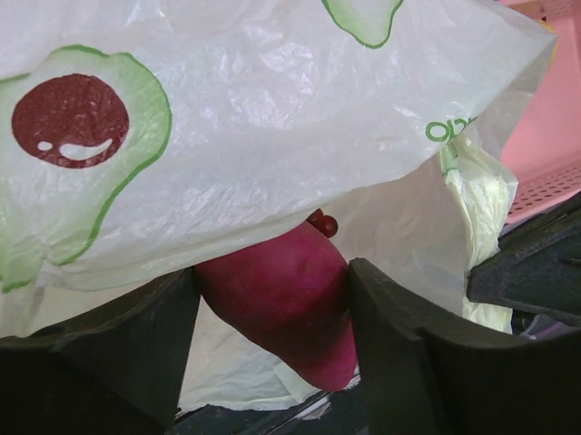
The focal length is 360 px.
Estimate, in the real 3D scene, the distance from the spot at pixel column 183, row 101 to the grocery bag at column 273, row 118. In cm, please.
2.6 cm
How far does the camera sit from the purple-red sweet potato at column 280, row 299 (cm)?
11.8 cm
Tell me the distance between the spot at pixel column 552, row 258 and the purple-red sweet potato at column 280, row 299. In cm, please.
10.4 cm
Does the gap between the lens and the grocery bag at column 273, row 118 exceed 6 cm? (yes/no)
yes
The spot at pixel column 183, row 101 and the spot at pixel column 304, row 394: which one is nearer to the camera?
the spot at pixel column 183, row 101
